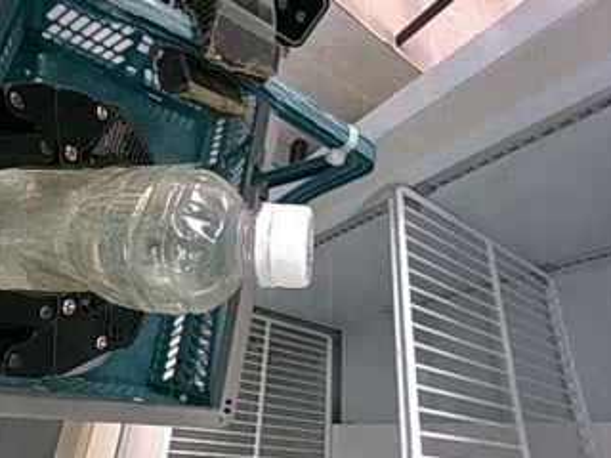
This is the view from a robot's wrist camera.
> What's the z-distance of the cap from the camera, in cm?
about 13.8 cm
